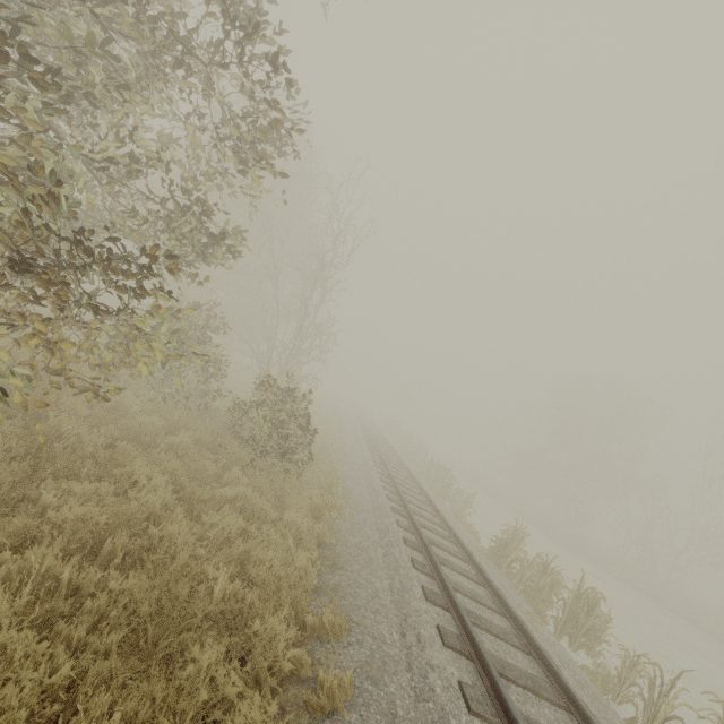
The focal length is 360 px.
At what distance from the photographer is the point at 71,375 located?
4.22 meters

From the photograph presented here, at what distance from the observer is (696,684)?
509 inches

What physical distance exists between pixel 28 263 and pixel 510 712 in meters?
7.11

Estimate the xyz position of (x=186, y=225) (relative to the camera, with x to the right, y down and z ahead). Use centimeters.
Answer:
(-261, -202, 537)

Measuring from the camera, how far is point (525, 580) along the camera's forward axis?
11047 mm

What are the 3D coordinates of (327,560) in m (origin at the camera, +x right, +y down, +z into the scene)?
(-0.59, 3.38, 6.17)

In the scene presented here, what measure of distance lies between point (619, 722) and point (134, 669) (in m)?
7.28

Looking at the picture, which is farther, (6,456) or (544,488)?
(544,488)

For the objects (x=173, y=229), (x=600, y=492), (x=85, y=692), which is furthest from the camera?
(x=600, y=492)

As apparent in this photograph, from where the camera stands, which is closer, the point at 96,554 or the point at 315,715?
the point at 315,715

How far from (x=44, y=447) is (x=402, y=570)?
6.06 meters

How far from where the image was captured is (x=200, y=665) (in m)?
3.02

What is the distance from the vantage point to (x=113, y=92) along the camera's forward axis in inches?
176

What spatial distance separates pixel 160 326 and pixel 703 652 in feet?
96.5

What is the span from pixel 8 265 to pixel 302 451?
6663mm

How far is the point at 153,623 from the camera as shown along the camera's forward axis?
336cm

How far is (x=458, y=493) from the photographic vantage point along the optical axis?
19797 millimetres

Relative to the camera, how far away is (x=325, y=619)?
4207mm

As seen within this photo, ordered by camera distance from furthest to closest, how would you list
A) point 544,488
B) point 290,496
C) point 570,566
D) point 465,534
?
point 544,488 → point 570,566 → point 465,534 → point 290,496

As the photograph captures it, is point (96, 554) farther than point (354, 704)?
Yes

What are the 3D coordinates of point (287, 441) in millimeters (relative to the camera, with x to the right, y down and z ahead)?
(-1882, 2026, 9195)

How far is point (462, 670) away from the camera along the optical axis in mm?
4605
